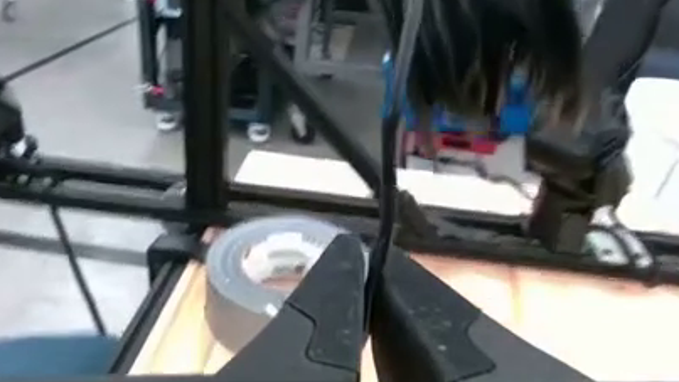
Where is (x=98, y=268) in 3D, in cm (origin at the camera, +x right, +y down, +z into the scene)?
(-72.8, 23.3, 161.9)

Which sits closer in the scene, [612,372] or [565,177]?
[612,372]

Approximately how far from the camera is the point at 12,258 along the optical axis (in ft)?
5.310

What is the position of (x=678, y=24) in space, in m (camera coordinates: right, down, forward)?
(1.548, -0.766, 2.524)

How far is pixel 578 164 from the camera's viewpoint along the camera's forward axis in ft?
1.638

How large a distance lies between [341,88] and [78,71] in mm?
1517

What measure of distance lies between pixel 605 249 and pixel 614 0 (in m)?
0.239

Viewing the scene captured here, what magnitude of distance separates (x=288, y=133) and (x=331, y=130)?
2.035 m

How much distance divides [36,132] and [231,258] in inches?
90.31

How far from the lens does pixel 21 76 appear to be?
289.4cm

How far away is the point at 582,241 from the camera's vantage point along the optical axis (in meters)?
0.546

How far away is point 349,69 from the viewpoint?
8.582ft

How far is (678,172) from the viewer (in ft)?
5.358

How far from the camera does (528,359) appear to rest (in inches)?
2.53

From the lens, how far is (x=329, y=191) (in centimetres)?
63.8

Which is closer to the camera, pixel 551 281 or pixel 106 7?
pixel 551 281

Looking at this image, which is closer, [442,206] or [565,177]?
[565,177]

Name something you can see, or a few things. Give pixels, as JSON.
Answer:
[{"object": "thin dark wire", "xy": [395, 115]}, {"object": "grey tape roll", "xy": [261, 271]}]
